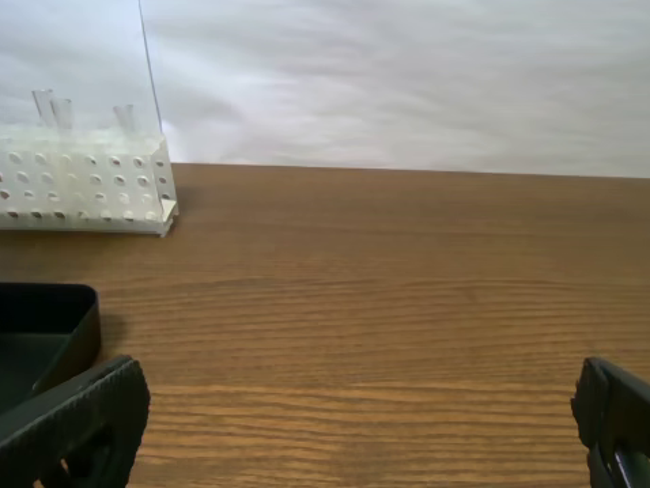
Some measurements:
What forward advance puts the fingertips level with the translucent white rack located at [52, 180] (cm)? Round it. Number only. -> 29
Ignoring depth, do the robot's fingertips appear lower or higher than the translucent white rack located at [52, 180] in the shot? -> lower
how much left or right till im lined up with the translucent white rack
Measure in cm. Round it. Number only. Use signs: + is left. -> 31
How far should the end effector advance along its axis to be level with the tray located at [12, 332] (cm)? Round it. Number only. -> 15
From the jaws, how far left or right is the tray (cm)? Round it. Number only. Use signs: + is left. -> 27
